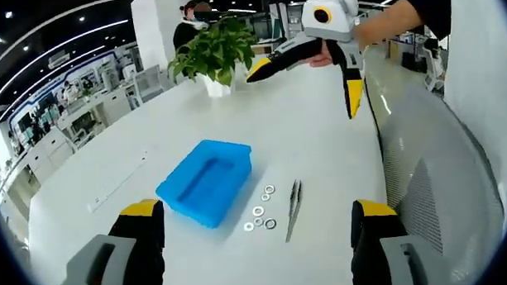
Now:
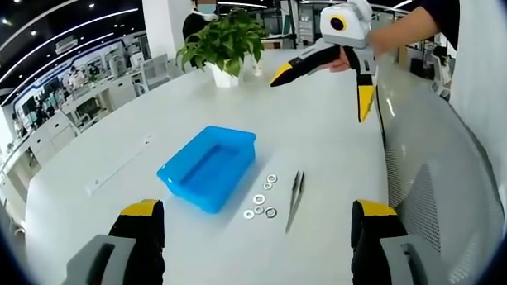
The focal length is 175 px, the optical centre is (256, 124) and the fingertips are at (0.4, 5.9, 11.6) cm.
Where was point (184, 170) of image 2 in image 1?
[182, 186]
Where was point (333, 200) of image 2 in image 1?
[331, 206]
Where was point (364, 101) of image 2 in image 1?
[353, 96]
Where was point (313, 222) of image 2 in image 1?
[312, 230]
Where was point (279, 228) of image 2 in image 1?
[279, 238]
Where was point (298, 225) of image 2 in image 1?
[297, 233]
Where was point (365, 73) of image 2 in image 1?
[352, 67]
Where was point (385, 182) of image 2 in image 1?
[383, 184]
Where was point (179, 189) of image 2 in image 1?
[178, 205]
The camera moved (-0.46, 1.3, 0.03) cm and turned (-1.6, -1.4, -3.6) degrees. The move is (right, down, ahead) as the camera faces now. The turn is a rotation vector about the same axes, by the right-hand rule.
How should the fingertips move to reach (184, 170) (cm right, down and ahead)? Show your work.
In image 1: (182, 186)
Lens distortion: too large to triangulate
Depth ~ 31.4 cm
Right of the camera ~ -14.3 cm
Down from the camera ~ 9.1 cm
Offset = (right, down, depth) - fingertips = (-14.3, 9.1, 31.4) - (0.4, 5.9, 11.6) = (-14.7, 3.2, 19.8) cm
Is that point where the fingertips would close? no
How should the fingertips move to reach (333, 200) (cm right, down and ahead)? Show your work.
In image 1: (331, 206)
Lens distortion: too large to triangulate
Depth ~ 23.9 cm
Right of the camera ~ 12.2 cm
Down from the camera ~ 12.1 cm
Offset = (right, down, depth) - fingertips = (12.2, 12.1, 23.9) - (0.4, 5.9, 11.6) = (11.8, 6.2, 12.3) cm
Is that point where the fingertips would close? no
